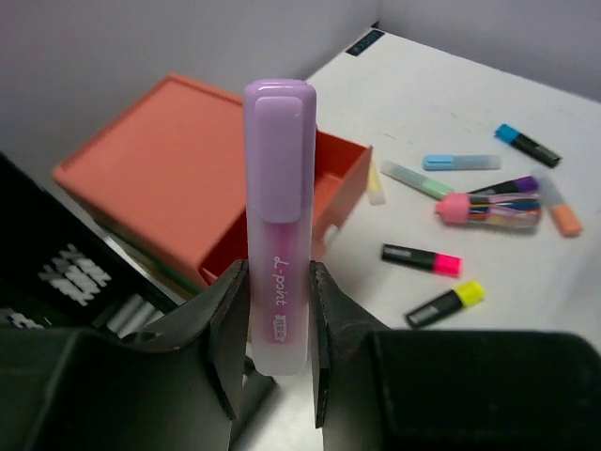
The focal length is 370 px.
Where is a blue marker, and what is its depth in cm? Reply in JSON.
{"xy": [433, 162], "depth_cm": 58.9}
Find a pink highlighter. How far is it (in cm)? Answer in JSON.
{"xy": [280, 107], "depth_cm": 11.3}
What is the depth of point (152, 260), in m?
0.39
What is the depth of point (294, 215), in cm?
12.6
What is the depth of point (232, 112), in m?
0.39
